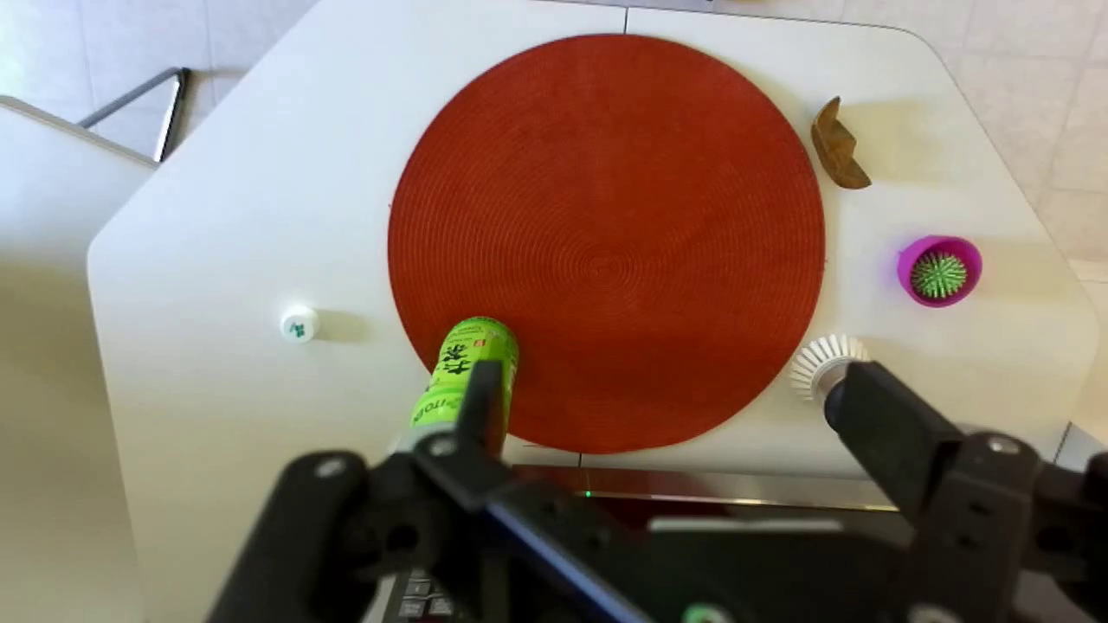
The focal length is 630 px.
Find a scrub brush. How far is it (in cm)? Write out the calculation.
Position in the image: (827, 355)
Opposite edges: (797, 390), (852, 337)
Size in pixels = sqrt((852 - 797)**2 + (390 - 337)**2) = 76 px
Actual size ~ 6.7 cm
Distance = focal length * actual size / size in pixels = 630 * 6.7 / 76 = 55.5 cm
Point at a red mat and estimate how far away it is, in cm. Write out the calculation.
Position in the image: (606, 173)
Opposite edges: (440, 111), (779, 371)
Size in pixels = sqrt((779 - 440)**2 + (371 - 111)**2) = 427 px
Actual size ~ 37.3 cm
Distance = focal length * actual size / size in pixels = 630 * 37.3 / 427 = 55.0 cm
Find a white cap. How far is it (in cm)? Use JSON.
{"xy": [299, 324], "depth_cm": 56.3}
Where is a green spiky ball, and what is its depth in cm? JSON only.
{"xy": [940, 274], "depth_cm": 52.6}
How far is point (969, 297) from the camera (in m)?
0.560
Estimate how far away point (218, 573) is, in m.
0.677
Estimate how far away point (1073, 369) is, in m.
0.585
